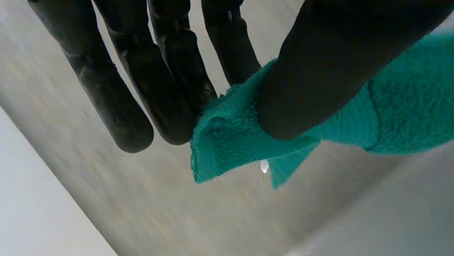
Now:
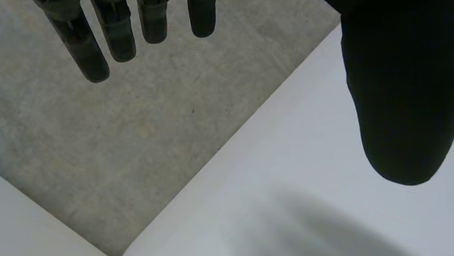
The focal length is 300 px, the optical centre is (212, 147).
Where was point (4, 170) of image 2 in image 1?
[97, 218]
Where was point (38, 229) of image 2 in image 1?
out of view
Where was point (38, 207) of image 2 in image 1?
out of view
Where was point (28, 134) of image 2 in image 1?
[126, 186]
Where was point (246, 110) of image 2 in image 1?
[358, 191]
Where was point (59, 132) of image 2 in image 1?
[155, 189]
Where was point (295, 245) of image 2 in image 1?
out of view
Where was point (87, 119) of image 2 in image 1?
[185, 179]
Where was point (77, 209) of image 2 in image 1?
out of view
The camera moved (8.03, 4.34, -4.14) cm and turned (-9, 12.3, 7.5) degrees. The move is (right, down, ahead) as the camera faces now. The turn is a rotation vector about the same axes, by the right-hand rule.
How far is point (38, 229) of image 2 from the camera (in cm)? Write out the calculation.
In image 1: out of view, so can't triangulate
Estimated depth ≈ 53.4 cm
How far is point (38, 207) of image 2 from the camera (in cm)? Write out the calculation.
In image 1: out of view, so can't triangulate
Estimated depth ≈ 59.0 cm
